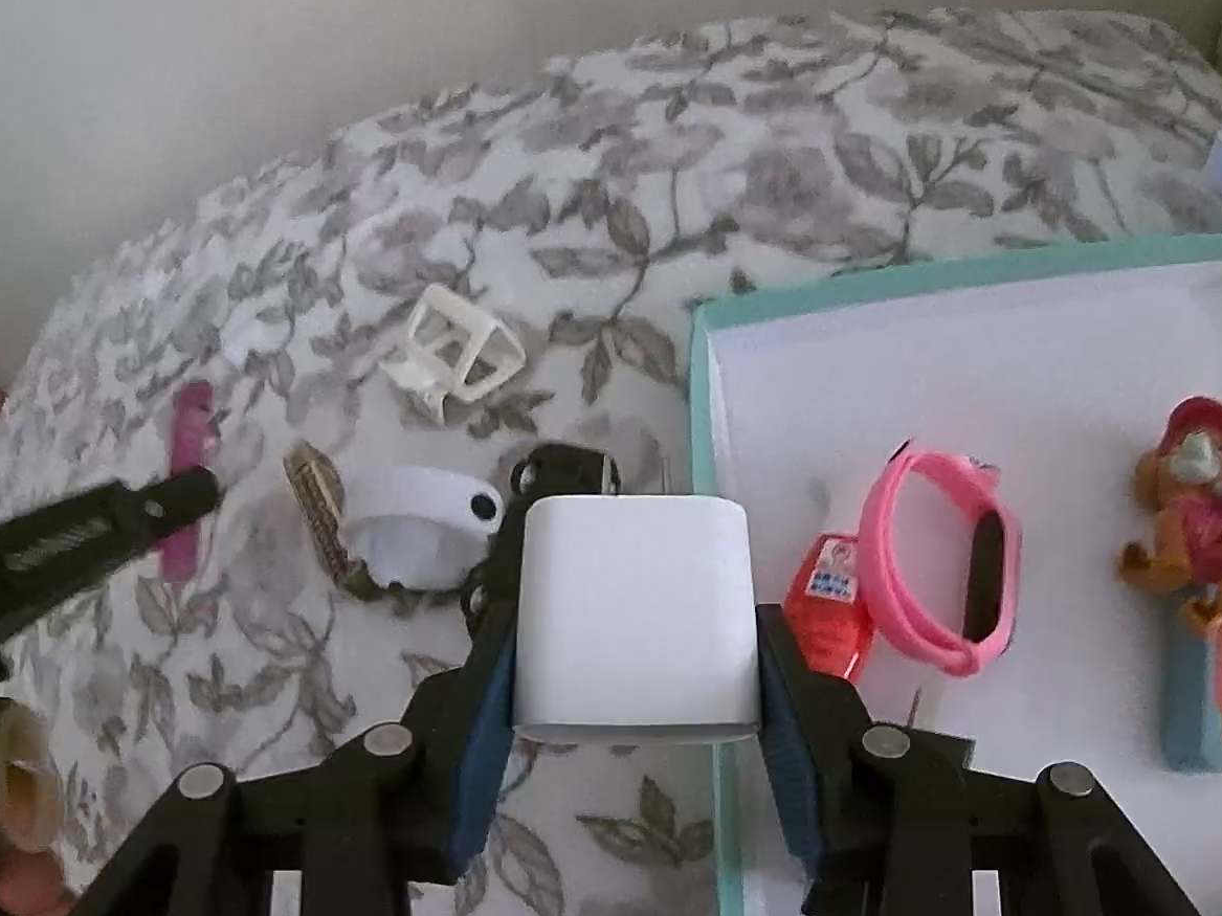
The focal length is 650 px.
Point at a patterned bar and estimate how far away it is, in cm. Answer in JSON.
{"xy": [319, 529], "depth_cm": 23.6}
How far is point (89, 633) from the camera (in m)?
0.28
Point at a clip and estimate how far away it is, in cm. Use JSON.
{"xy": [456, 351], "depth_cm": 25.6}
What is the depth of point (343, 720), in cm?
21.4
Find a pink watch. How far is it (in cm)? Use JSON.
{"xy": [948, 560], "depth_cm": 17.8}
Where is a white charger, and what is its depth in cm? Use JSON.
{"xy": [636, 618], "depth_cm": 10.2}
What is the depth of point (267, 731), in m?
0.22
